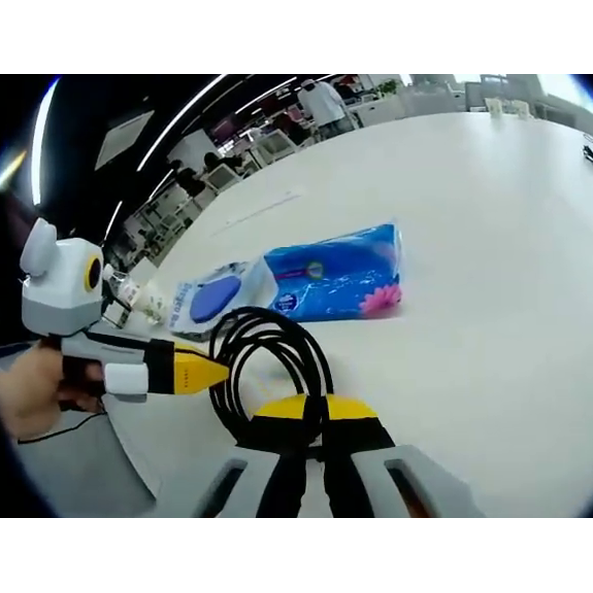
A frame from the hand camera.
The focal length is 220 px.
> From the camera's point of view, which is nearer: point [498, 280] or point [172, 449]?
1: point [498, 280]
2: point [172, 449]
1
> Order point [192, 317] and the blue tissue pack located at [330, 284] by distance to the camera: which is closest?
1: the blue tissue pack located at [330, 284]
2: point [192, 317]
1
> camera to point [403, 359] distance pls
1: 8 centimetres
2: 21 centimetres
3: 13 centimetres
3
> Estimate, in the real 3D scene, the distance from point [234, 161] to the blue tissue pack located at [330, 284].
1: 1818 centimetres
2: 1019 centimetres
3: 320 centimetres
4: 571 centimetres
3
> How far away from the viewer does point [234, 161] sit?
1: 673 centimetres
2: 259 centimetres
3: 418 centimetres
2
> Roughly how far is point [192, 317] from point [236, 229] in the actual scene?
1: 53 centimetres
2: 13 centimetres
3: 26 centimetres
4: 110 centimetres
3
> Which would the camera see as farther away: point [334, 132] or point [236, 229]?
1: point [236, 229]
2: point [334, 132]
2
